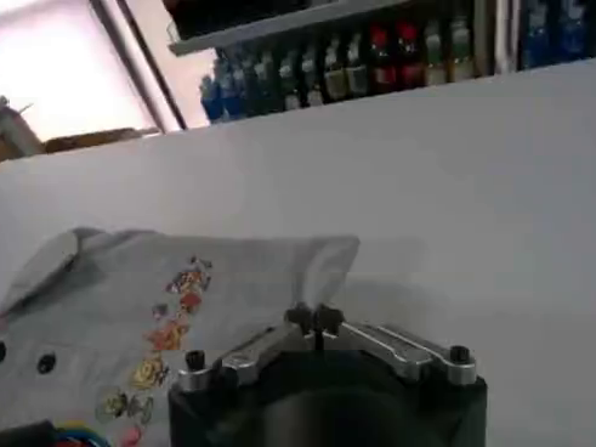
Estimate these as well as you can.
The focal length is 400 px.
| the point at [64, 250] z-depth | 13.6 in |
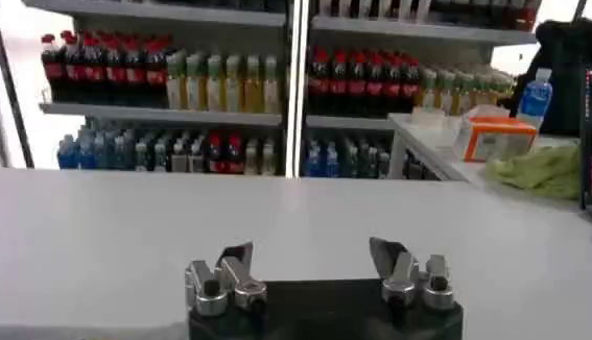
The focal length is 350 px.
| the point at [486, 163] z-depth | 30.9 in |
